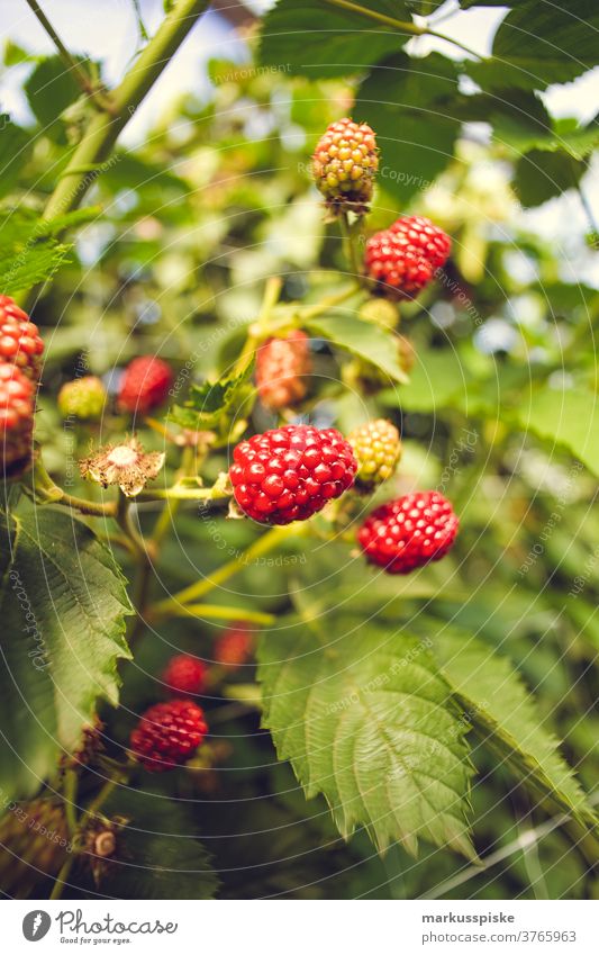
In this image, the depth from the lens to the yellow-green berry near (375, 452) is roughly 17 cm.
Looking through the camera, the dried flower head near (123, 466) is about 15 cm away.
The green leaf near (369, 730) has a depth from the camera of 18 cm.
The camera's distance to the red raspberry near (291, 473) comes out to 14 cm.
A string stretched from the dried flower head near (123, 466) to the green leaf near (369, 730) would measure 7 cm.
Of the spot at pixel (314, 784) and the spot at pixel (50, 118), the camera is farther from the spot at pixel (50, 118).
